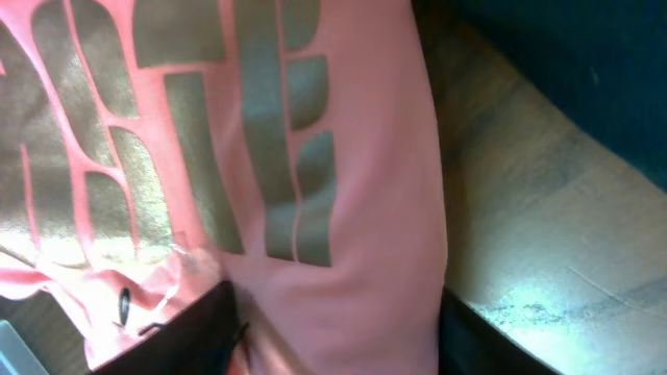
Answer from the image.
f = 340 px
The remaining forward travel before the fingers are even with the pink garment seen at [299, 71] is 0.7 cm.
To point right at the pink garment seen at [299, 71], I need to shift 0.7 cm left and 6.3 cm up.
